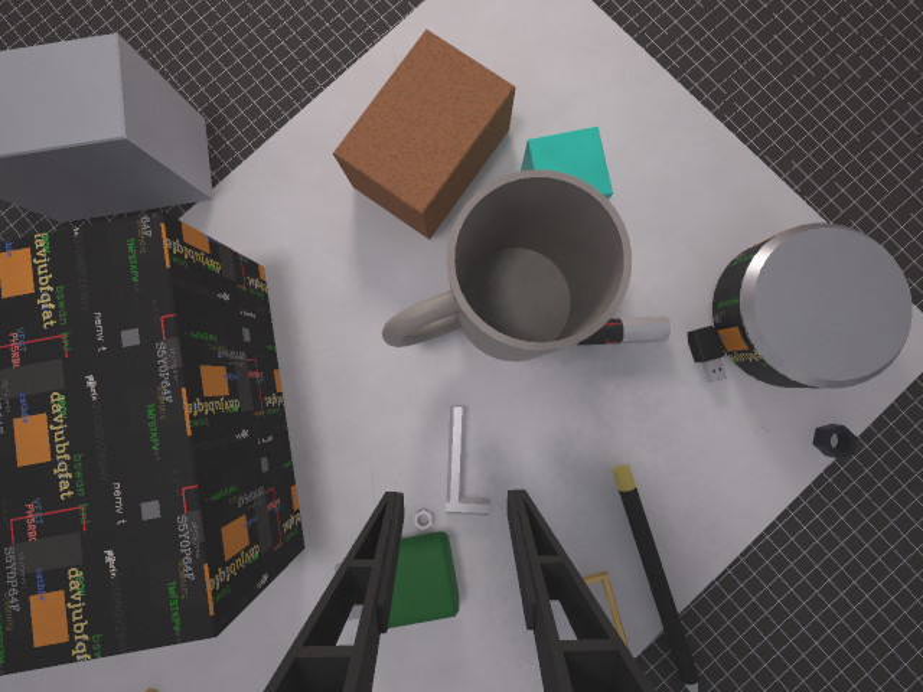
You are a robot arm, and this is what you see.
gripper lateral delta to the box seen at (136, 441) ... left: 12 cm
jaw alignment to the hex key seen at (610, 600) ... right: 8 cm, down: 12 cm
the hex key seen at (457, 469) distance (gripper tips) ... 11 cm
wrist image vertical delta from the gripper's centerline to the plug seen at (421, 581) ... down: 10 cm
gripper tip distance to the nut seen at (420, 524) ... 12 cm
pixel (793, 558) separation from fingertips ... 23 cm
pixel (515, 120) horizontal side vs hand ... right
the battery sideways distance from gripper ... right: 10 cm
